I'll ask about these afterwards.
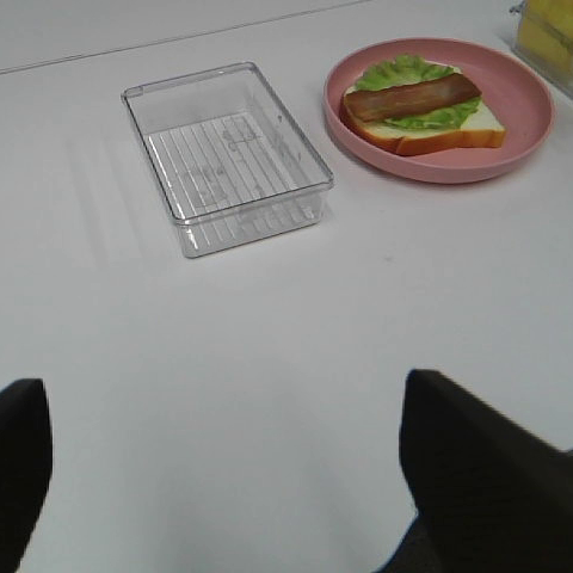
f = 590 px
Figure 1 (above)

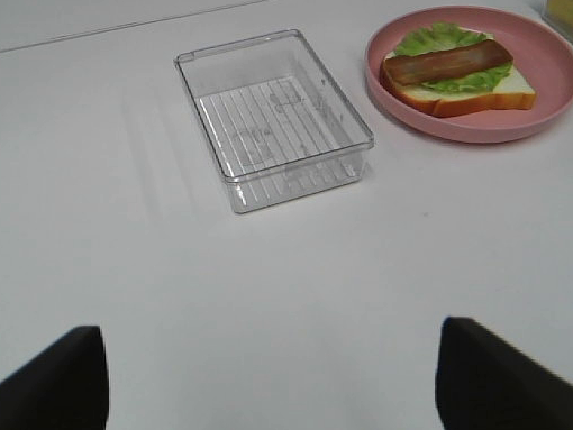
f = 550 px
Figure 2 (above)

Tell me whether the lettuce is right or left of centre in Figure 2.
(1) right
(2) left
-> (1)
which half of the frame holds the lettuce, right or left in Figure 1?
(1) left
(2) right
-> (2)
